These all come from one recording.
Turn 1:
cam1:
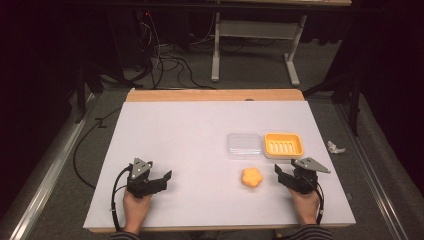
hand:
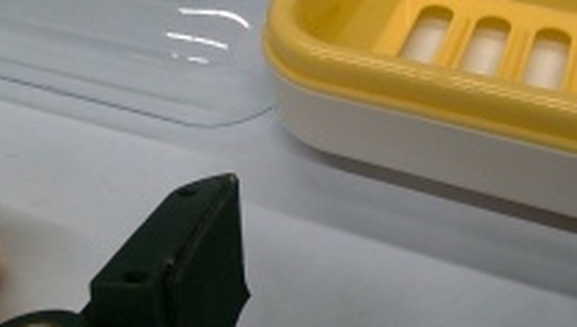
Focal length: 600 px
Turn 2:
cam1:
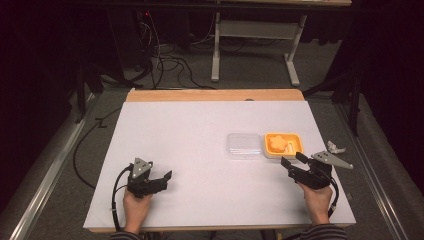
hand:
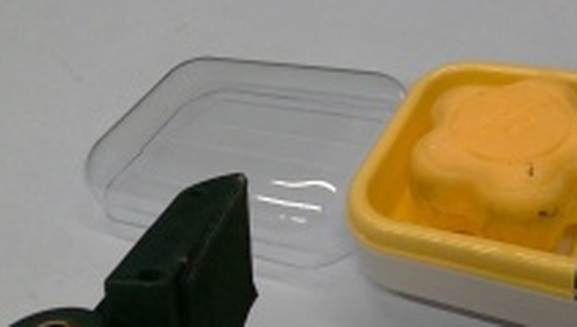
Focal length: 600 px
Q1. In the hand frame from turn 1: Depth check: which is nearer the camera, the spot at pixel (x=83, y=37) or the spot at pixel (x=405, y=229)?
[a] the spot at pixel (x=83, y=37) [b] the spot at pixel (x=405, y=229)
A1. [b] the spot at pixel (x=405, y=229)

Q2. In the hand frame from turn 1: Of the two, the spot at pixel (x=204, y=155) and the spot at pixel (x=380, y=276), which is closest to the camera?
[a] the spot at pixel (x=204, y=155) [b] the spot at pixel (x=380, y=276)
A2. [b] the spot at pixel (x=380, y=276)

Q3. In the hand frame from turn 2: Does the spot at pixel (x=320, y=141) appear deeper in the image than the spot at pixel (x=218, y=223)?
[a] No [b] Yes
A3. [b] Yes

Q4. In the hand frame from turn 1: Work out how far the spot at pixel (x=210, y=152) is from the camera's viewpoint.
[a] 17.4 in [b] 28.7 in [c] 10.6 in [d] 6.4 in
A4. [d] 6.4 in

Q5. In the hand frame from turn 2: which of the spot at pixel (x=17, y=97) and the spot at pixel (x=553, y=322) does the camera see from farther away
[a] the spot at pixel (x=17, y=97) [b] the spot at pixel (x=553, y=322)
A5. [a] the spot at pixel (x=17, y=97)

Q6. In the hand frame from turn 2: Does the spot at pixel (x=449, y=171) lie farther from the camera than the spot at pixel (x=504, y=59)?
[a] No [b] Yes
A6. [a] No

